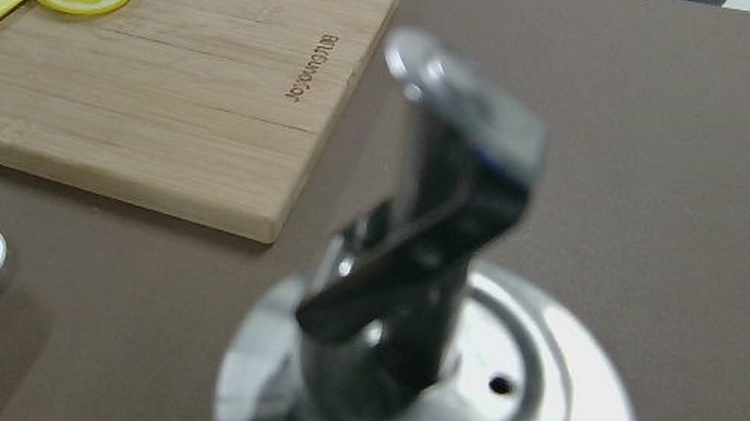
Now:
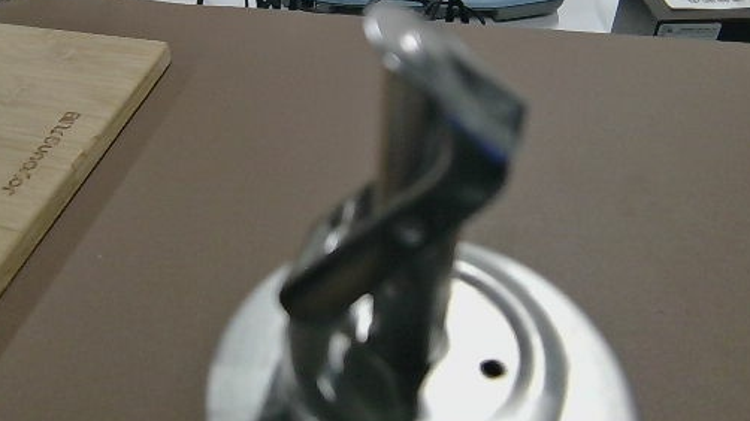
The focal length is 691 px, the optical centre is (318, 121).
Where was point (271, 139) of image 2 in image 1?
[521, 83]
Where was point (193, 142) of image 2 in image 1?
hidden
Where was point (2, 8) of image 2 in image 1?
out of view
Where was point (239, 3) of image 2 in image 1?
out of view
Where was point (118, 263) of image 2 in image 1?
hidden
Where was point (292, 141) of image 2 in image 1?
[542, 86]
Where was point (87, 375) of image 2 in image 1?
hidden
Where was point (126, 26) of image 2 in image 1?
out of view
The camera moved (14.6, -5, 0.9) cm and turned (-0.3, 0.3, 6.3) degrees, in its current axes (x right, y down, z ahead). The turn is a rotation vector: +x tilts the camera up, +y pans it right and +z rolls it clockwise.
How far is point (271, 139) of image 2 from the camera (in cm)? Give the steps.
Same point in image 1: (521, 83)
Lens distortion: small
With the camera's turn undone = (521, 83) rotated by (0.3, -0.3, -6.3) degrees = (512, 58)
Parallax in x = 512 - 271 = 241 px
Pixels from centre = 512 - 318 = 194 px
Depth = (focal length · move right - pixels from centre · move ahead) / parallax = (691 · 14.6 - 194 · 0.9) / 241 = (10088.6 - 174.6) / 241 = 9914 / 241 = 41.1 cm
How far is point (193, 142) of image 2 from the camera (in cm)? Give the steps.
Same point in image 1: hidden, so can't triangulate
Depth by eye ≈ 41.3 cm
